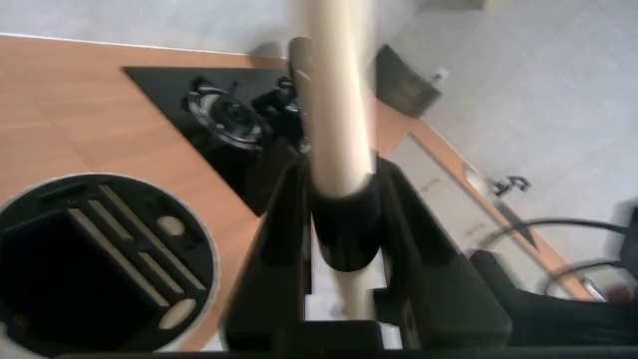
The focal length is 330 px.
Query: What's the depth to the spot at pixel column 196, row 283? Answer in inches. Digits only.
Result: 9.3
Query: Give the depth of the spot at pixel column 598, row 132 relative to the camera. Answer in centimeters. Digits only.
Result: 140.7
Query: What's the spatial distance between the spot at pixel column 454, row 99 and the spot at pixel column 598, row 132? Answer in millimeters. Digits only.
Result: 628
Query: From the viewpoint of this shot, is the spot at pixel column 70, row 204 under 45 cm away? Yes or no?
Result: yes
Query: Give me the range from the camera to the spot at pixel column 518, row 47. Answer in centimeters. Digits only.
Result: 145.9
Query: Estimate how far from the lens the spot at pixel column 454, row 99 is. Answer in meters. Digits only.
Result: 1.665
